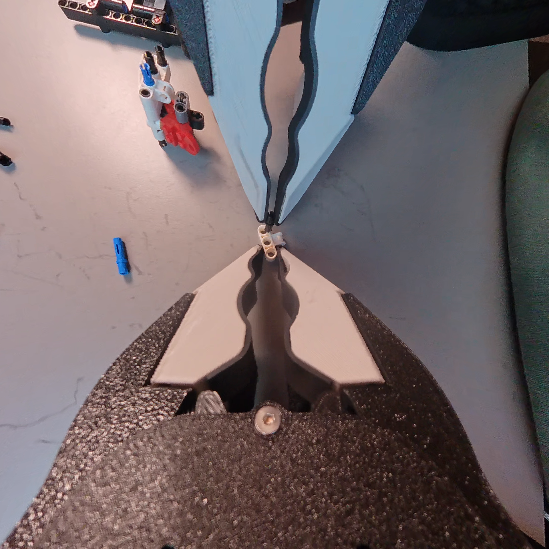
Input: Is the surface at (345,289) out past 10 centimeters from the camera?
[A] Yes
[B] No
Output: A
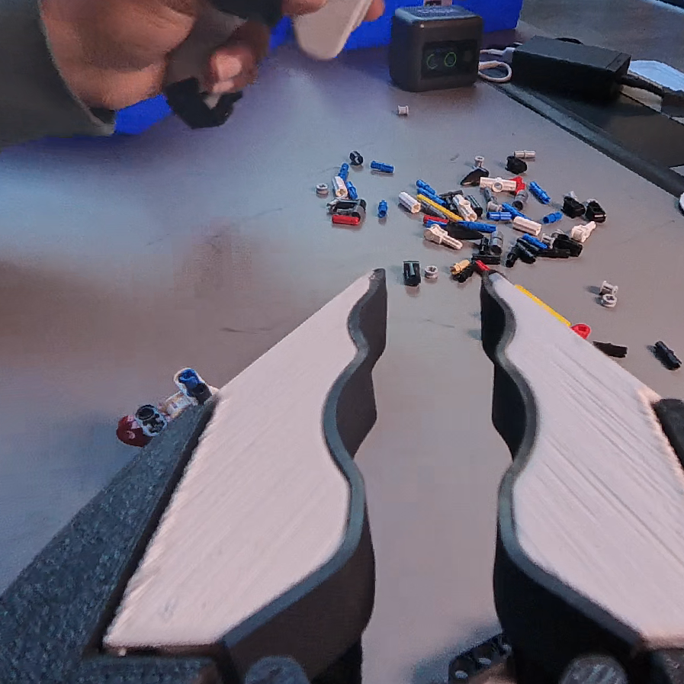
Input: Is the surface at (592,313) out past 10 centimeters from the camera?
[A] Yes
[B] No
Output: A
